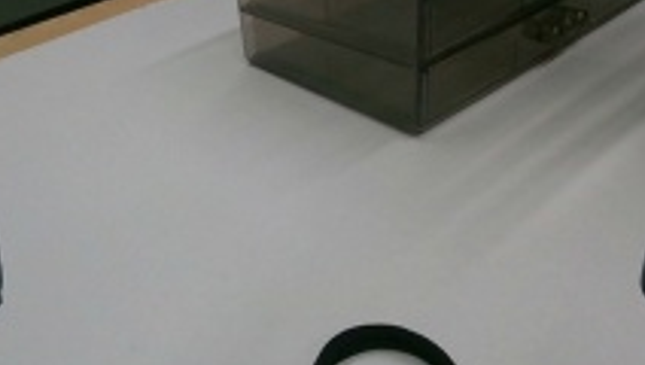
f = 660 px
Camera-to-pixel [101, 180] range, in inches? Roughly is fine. approximately 12 inches
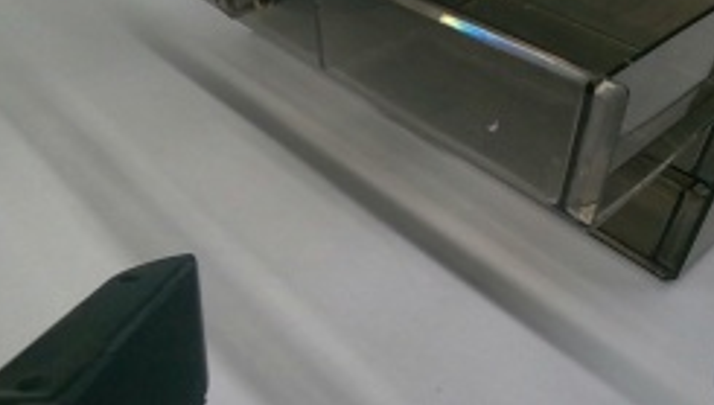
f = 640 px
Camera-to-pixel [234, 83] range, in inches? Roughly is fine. approximately 11 inches
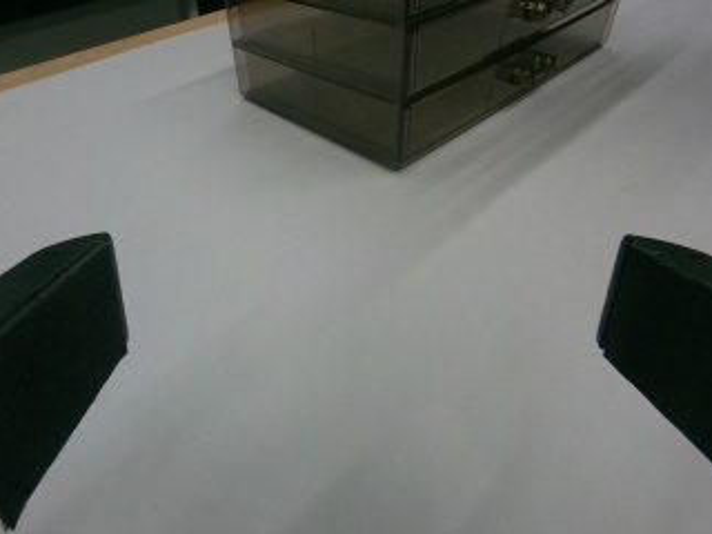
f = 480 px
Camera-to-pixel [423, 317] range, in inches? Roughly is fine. approximately 7 inches
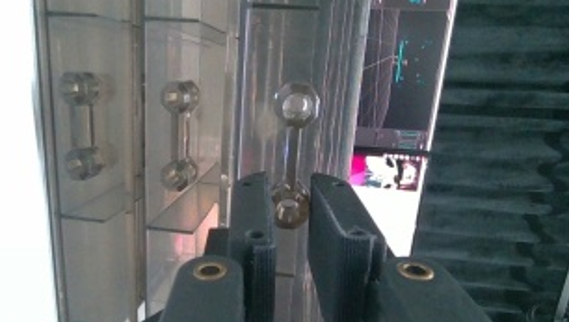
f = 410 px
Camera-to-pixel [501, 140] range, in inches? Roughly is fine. approximately 83 inches
